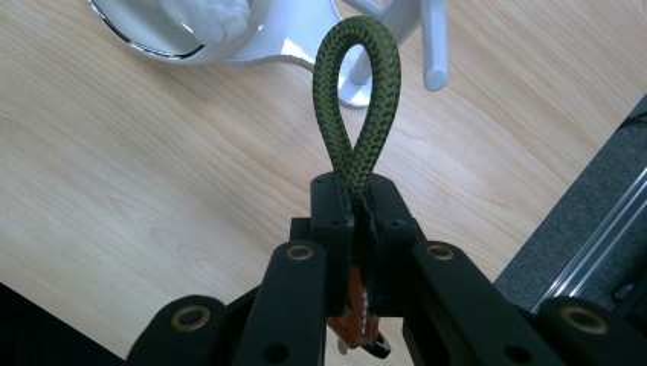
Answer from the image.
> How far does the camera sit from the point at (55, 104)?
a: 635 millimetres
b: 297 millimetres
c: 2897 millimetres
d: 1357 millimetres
b
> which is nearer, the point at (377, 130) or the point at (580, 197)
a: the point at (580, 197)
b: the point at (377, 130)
b
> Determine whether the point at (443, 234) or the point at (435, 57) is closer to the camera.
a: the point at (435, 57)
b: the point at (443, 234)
a
